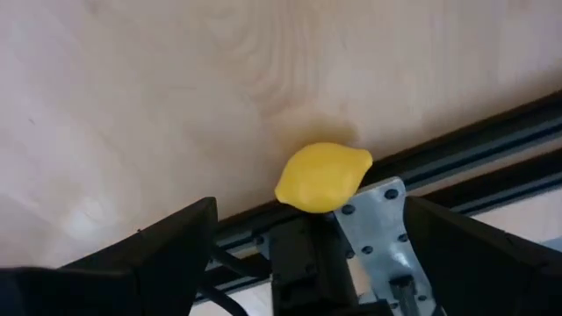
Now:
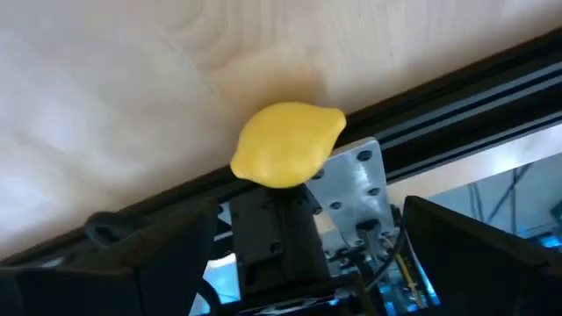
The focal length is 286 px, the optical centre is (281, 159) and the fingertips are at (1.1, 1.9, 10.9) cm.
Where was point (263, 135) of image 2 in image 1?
[303, 166]
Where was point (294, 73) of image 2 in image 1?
[331, 121]
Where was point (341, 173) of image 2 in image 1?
[370, 211]
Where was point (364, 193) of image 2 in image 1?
[394, 239]
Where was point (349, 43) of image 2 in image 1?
[375, 98]
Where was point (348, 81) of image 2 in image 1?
[375, 130]
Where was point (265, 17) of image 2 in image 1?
[311, 76]
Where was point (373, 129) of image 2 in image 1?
[398, 171]
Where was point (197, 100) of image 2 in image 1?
[254, 140]
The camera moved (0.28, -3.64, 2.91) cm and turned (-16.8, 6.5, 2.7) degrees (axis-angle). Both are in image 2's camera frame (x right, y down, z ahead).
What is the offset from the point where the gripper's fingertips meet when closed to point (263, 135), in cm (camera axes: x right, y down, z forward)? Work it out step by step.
Same point in image 1: (303, 166)
Lens distortion: small
Corrected for the turn = (303, 166) rotated by (16.8, -6.5, -2.7) degrees = (269, 80)
Shift in y = 80 - 135 = -55 px
Pixels from centre = 80 - 159 = -79 px
Depth = (focal length * move down - pixels from centre * move ahead) / shift = (286 * (-3.64) - (-79) * 2.91) / (-55) = (-1041.04 - (-229.89)) / (-55) = -811.15 / (-55) = 14.7 cm
Right of the camera = (x - centre x) * depth / focal length = (263 - 281) * 14.7 / 286 = -0.9 cm
Down from the camera = (y - centre y) * depth / focal length = (135 - 159) * 14.7 / 286 = -1.2 cm
From the fingertips = (right, down, depth) - fingertips = (-0.9, -1.2, 14.7) - (1.1, 1.9, 10.9) = (-2.0, -3.1, 3.8) cm
Between the fingers? no
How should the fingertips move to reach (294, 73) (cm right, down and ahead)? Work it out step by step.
Same point in image 1: (331, 121)
Lens distortion: small
Corrected for the turn = (331, 121) rotated by (16.8, -6.5, -2.7) degrees = (297, 29)
Shift in y = 29 - 73 = -44 px
Pixels from centre = 29 - 159 = -130 px
Depth = (focal length * move down - pixels from centre * move ahead) / shift = (286 * (-3.64) - (-130) * 2.91) / (-44) = (-1041.04 - (-378.3)) / (-44) = -662.74 / (-44) = 15.1 cm
Right of the camera = (x - centre x) * depth / focal length = (294 - 281) * 15.1 / 286 = 0.7 cm
Down from the camera = (y - centre y) * depth / focal length = (73 - 159) * 15.1 / 286 = -4.5 cm
From the fingertips = (right, down, depth) - fingertips = (0.7, -4.5, 15.1) - (1.1, 1.9, 10.9) = (-0.4, -6.4, 4.2) cm
Between the fingers? no
